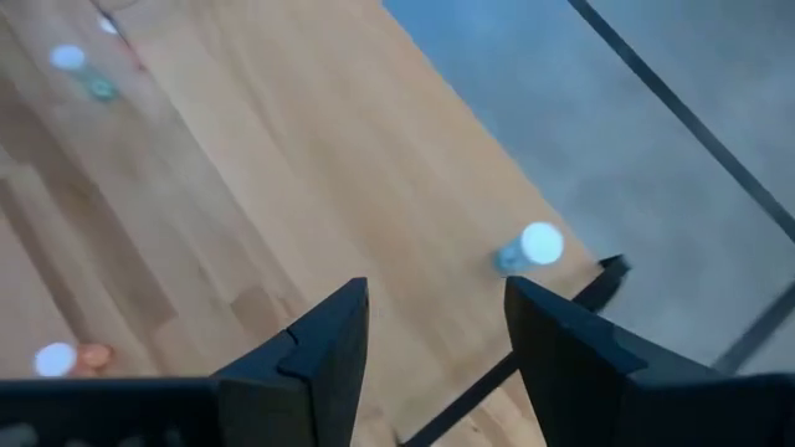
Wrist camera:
- How far does the arm still need to advance before the fingertips are even with the blue bottle at pixel (531,247)?
- roughly 12.9 centimetres
- What is the lateral distance, with direction, from the gripper tips to the blue bottle at pixel (531,247)?
- right: 6.5 centimetres
